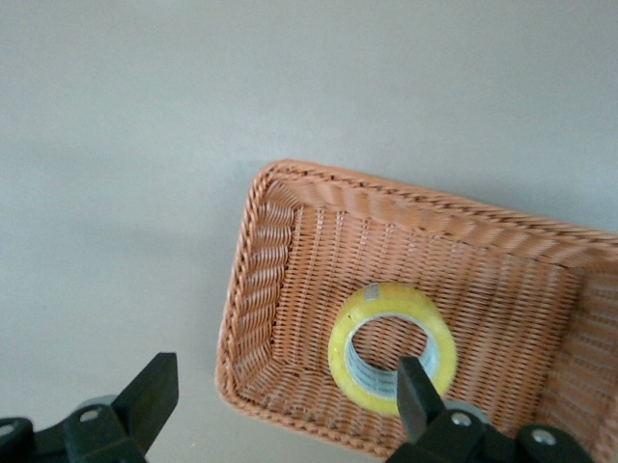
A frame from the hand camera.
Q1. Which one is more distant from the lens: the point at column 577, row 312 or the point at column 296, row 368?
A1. the point at column 296, row 368

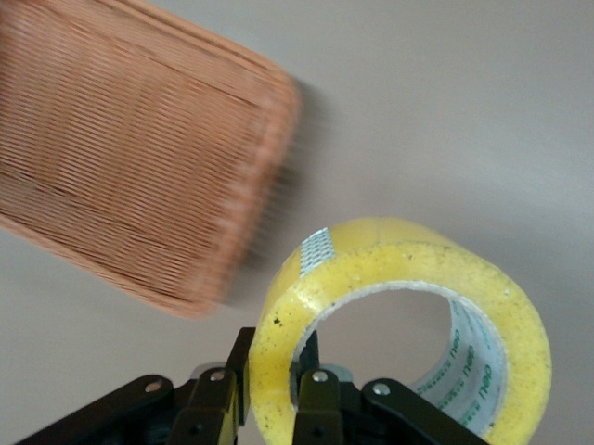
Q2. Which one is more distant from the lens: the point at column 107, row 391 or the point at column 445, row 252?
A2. the point at column 107, row 391

